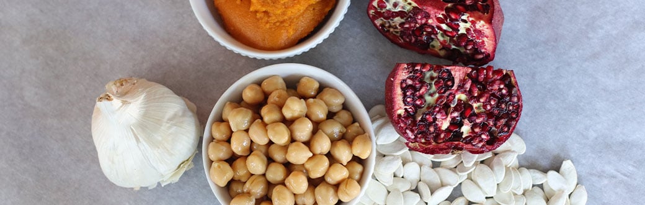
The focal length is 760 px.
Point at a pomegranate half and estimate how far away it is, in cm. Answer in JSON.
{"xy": [452, 107], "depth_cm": 42.3}
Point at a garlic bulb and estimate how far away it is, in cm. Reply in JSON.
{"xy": [143, 133], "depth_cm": 41.0}
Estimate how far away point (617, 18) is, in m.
0.467
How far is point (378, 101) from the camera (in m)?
0.466
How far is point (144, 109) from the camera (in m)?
0.413
